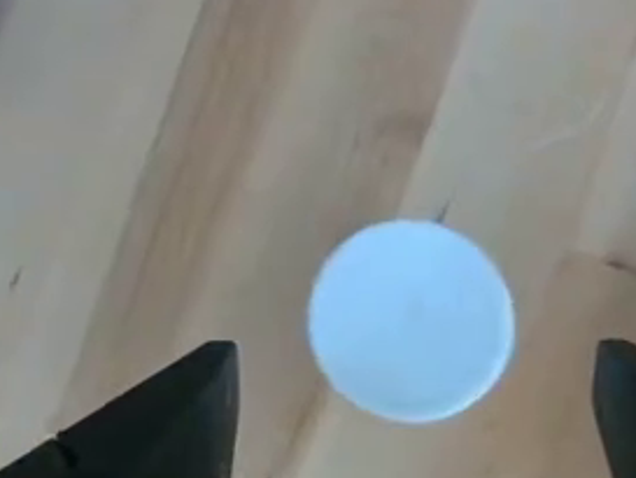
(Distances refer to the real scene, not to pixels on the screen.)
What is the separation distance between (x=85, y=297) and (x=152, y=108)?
0.06 metres

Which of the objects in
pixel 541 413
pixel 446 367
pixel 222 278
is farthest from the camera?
pixel 222 278

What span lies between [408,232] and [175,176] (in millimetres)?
103

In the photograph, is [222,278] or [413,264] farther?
[222,278]

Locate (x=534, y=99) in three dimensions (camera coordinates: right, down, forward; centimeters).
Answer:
(5.9, -3.8, 20.3)

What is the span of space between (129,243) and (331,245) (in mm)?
59

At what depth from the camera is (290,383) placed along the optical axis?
0.20 meters

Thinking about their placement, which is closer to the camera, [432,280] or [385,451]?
[432,280]

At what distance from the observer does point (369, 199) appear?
20.8 cm

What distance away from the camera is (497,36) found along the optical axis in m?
0.21

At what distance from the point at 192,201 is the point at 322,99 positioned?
0.05 meters

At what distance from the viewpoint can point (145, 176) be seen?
0.22 meters

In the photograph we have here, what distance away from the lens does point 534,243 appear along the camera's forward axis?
198 mm

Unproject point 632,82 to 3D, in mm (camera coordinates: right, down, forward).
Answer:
(84, -42, 199)

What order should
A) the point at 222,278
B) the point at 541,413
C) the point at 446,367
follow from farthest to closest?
the point at 222,278 > the point at 541,413 > the point at 446,367

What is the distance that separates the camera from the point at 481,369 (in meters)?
0.13

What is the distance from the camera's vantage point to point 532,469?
19.0 cm

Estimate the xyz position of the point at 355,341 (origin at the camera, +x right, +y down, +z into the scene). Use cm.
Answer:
(0.7, 1.8, 13.4)

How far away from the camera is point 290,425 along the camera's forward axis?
20.4cm

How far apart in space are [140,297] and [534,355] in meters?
0.11

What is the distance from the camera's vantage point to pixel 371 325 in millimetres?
134

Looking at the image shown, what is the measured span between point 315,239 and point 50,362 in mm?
84

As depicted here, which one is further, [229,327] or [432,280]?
[229,327]
